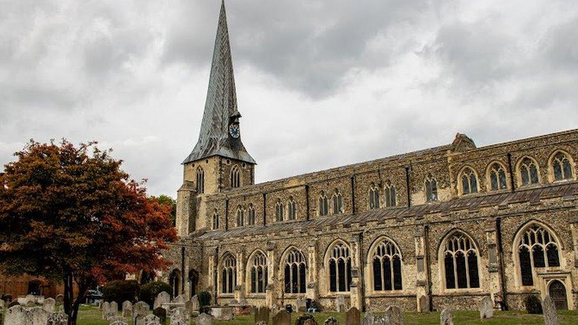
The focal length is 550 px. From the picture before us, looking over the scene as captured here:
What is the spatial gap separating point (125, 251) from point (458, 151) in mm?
23252

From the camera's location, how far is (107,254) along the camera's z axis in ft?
70.3

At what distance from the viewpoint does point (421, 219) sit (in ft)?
102

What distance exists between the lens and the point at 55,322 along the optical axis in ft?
61.5

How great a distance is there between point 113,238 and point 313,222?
22.0 meters

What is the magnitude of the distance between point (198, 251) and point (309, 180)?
1061 centimetres

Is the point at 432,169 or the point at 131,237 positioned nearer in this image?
the point at 131,237

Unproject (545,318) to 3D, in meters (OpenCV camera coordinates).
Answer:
(7.47, 4.54, 16.12)

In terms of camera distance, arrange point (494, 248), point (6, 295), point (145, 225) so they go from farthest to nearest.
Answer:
point (6, 295), point (494, 248), point (145, 225)

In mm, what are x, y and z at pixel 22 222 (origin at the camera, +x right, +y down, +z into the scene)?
(-9701, 2196, 20109)

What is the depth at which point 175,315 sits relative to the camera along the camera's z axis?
52.5 feet

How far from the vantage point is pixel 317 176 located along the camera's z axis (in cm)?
4316

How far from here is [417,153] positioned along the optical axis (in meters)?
38.2

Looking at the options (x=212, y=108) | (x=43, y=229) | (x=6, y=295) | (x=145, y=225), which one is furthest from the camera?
(x=212, y=108)

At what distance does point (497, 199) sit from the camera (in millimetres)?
31953

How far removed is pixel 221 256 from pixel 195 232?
879 centimetres

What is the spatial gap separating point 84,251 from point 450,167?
2389 cm

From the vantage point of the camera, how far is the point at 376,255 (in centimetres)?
3316

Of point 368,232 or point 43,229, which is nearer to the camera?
point 43,229

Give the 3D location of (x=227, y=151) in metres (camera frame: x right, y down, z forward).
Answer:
(-6.07, -1.06, 54.75)

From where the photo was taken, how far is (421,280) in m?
30.1

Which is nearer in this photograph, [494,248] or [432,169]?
[494,248]

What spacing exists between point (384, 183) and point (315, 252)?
715 centimetres
